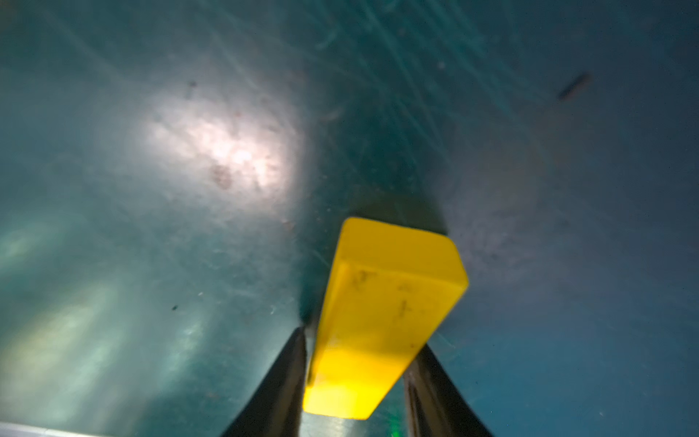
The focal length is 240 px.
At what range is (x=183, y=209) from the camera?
6.3 cm

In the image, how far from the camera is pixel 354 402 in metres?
0.090

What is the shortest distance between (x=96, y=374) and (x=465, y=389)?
0.182m

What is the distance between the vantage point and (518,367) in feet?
0.331

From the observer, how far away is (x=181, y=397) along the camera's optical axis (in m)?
0.135

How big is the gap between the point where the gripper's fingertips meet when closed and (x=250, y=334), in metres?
0.039

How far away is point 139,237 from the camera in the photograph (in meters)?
0.069

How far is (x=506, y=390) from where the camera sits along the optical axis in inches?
4.48

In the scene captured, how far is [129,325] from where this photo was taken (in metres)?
0.096

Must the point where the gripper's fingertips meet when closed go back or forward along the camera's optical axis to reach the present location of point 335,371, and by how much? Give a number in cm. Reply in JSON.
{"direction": "back", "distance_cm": 1.8}

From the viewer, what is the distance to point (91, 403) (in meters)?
0.147

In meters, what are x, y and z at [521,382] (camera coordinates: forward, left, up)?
(0.109, -0.077, -0.072)

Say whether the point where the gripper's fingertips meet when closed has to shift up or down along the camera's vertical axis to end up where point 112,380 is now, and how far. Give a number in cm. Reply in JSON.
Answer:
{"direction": "down", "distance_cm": 3.1}

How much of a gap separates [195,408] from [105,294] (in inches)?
3.91

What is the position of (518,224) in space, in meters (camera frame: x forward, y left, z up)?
(0.061, -0.042, -0.003)

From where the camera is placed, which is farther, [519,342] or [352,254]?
[519,342]

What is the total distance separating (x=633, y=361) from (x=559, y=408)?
0.047 meters

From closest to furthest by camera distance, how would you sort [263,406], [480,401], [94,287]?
[263,406], [94,287], [480,401]

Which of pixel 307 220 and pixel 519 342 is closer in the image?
pixel 307 220

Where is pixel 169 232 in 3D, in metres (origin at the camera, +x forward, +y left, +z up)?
(0.068, 0.050, -0.006)

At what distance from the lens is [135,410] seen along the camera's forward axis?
15.1 cm

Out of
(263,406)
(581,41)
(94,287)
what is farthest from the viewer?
(94,287)

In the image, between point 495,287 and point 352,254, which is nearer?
point 352,254

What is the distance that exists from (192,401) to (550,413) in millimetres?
192

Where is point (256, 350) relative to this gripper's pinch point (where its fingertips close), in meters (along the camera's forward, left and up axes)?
(0.007, 0.039, -0.004)

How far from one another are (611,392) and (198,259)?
17.9 cm

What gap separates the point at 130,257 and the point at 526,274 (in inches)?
4.63
